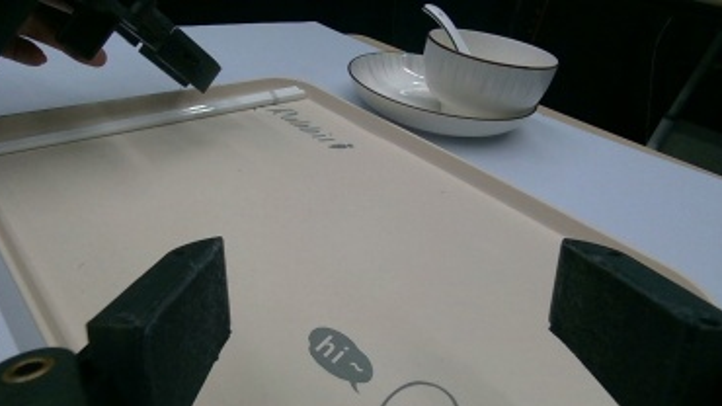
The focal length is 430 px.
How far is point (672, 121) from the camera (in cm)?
135.0
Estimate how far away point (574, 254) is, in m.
0.096
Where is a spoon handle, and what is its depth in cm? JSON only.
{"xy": [453, 34], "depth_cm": 39.6}
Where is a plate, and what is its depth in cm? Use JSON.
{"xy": [385, 73], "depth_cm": 45.8}
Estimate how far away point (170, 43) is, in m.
0.280
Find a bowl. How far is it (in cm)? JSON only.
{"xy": [490, 82], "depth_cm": 34.2}
